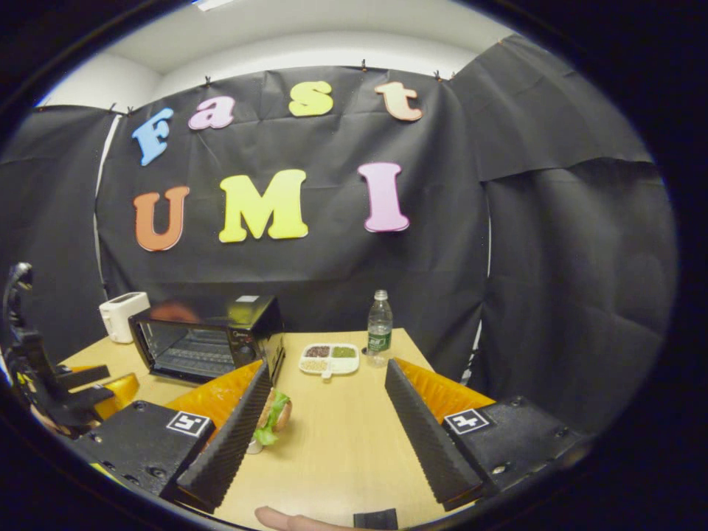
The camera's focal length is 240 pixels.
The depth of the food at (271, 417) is 269 mm.
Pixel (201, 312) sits 456 mm from the camera.
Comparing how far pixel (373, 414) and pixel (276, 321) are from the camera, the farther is pixel (276, 321).
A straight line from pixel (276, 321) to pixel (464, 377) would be 981 mm long.
